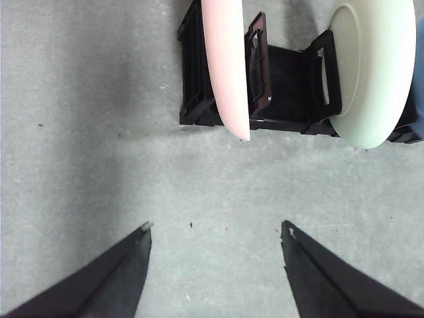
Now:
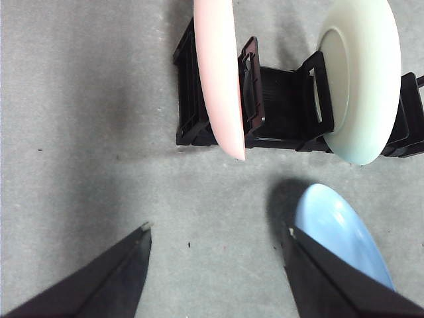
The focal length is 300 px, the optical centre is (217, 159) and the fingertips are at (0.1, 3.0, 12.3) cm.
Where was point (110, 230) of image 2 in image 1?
[112, 208]
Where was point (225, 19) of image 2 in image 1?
out of view
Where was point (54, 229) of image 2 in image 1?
[55, 206]
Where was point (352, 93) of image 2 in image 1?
[362, 74]
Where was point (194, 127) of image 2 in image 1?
[198, 106]
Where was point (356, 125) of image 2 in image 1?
[364, 108]
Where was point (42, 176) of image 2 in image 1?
[43, 152]
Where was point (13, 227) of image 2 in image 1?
[14, 202]
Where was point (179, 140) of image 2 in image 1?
[182, 119]
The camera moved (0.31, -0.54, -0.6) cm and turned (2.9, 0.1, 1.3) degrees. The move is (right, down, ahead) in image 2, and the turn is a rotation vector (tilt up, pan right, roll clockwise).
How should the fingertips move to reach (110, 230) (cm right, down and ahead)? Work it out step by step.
In image 1: (112, 208)
Lens distortion: small
With the camera's turn undone = (112, 208) rotated by (-2.9, -0.1, -1.3) degrees = (112, 226)
Parallax in y = 226 - 230 = -4 px, too small to triangulate
Estimated depth ≈ 30.7 cm
Right of the camera ≈ -10.8 cm
Down from the camera ≈ 7.3 cm
From the fingertips = (right, down, depth) - fingertips = (-10.8, 7.3, 30.7) - (0.1, 3.0, 12.3) = (-10.9, 4.3, 18.4) cm
Would closing now pinch that exact spot? no
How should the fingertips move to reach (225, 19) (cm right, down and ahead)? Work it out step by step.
In image 1: out of view, so can't triangulate
Estimated depth ≈ 21.6 cm
Right of the camera = (x - centre x) * depth / focal length = (225 - 217) * 21.6 / 300 = 0.6 cm
Down from the camera = (y - centre y) * depth / focal length = (19 - 159) * 21.6 / 300 = -10.1 cm
From the fingertips = (right, down, depth) - fingertips = (0.6, -10.1, 21.6) - (0.1, 3.0, 12.3) = (0.5, -13.1, 9.3) cm
Would closing now pinch that exact spot? no
